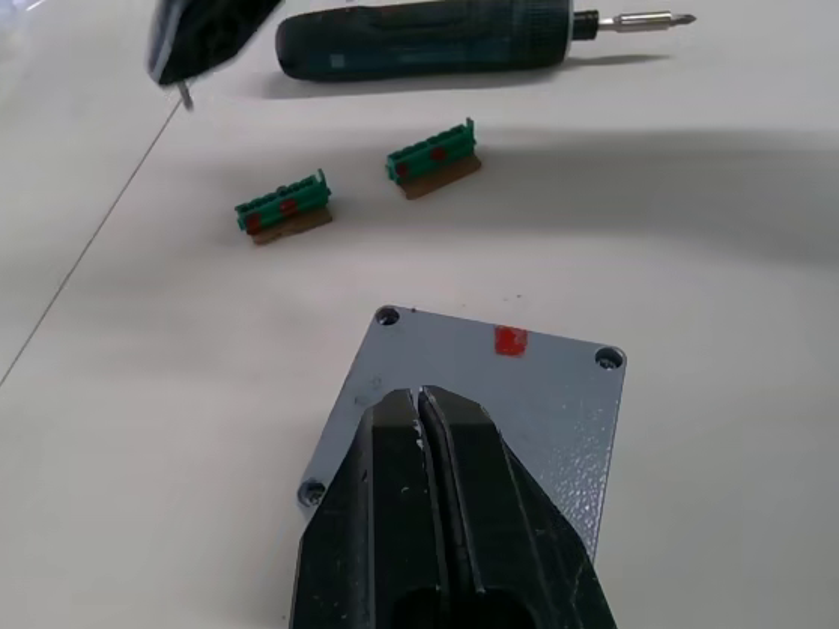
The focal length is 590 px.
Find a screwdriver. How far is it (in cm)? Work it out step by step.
Pixel: (442, 36)
Edge pixels: (276, 48), (694, 21)
Size in the image = √((694 − 276)² + (48 − 21)²) = 419 px
Actual size ≈ 23.8 cm
Distance = focal length × actual size ÷ size in the image = 590 × 23.8 ÷ 419 = 33.5 cm
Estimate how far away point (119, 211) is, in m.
0.310
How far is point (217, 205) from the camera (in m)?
0.303
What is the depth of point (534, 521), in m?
0.064
